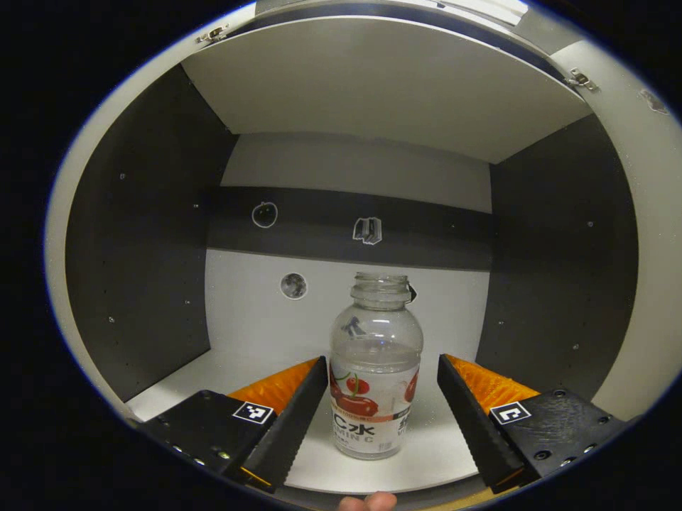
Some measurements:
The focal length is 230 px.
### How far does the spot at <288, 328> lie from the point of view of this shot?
12.5 inches

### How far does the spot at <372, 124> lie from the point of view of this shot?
10.9 inches

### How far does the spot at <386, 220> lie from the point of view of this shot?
12.2 inches

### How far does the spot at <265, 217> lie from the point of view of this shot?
12.3 inches

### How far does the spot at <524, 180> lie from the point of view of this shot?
9.1 inches

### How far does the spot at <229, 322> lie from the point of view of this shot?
12.5 inches

